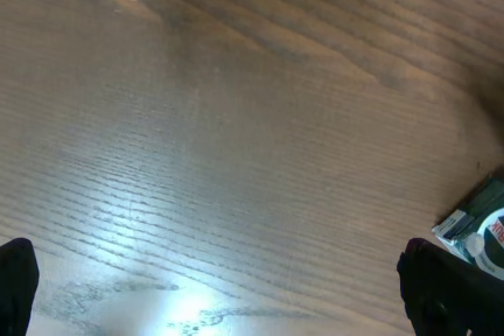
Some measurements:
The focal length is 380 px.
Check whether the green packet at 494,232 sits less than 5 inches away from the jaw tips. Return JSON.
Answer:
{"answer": false}
